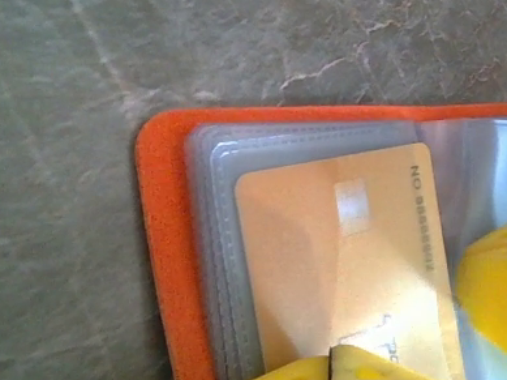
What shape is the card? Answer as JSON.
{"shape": "rounded rectangle"}
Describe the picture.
A gold card with a chip sits in a clear plastic sleeve of an open orange card holder on a grey surface, with yellow gripper tips at the edge.
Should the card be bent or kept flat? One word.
Flat
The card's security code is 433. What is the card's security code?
It is 433
What move in the plane at right angles to the fingers makes the tool tip face the orange-red card holder @ column 162, row 250 head-on, in inches? Roughly is fine. Spell it out.
Left: one inch; up: one inch
Depth of the orange-red card holder @ column 162, row 250 from the viewer, in inches? Roughly is fine. Spell it out.
Three inches
